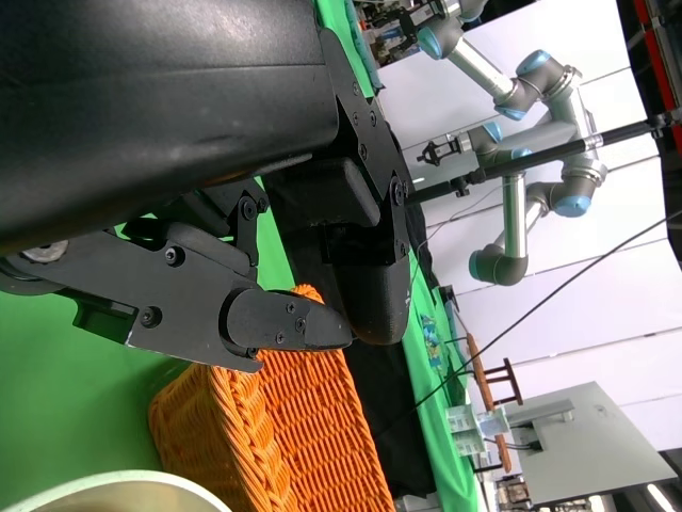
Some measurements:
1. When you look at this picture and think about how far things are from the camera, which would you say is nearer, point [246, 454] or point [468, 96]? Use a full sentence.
Comparing point [246, 454] and point [468, 96], the smaller distance from the camera belongs to point [246, 454].
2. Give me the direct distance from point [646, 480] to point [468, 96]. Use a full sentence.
In the real scene, point [646, 480] and point [468, 96] are separated by 138.3 centimeters, point to point.
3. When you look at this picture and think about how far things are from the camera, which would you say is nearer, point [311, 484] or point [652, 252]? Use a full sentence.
From the camera's viewpoint, the closer of point [311, 484] and point [652, 252] is point [311, 484].
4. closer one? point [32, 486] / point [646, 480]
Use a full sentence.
For point [32, 486] versus point [646, 480], closer to the camera is point [32, 486].
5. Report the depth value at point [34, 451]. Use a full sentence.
The distance from the camera to point [34, 451] is 20.1 centimeters.
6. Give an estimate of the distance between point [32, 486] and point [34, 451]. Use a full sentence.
A string stretched from point [32, 486] to point [34, 451] would measure 1.5 centimeters.
